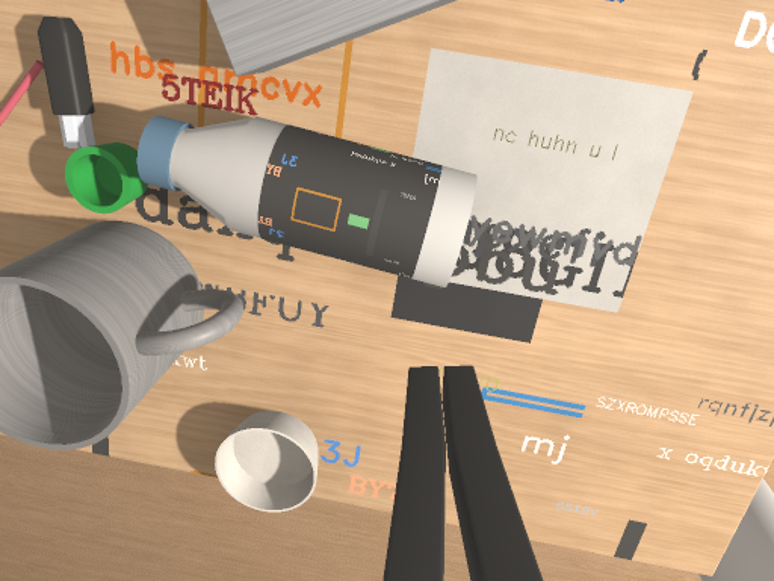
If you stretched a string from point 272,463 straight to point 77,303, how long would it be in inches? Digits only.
6.2
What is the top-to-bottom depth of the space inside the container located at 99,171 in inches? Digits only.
0.7
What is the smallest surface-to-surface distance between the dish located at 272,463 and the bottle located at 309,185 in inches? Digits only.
4.2
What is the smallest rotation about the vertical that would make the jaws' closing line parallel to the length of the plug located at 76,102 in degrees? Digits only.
87
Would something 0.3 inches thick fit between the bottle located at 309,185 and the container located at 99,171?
yes
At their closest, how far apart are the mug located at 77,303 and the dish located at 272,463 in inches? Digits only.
1.9
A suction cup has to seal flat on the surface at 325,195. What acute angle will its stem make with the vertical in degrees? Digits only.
16
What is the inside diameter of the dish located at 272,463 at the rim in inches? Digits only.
2.1
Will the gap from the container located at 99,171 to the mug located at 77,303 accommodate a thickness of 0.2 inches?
yes
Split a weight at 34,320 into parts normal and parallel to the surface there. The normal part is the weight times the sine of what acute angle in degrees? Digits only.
0
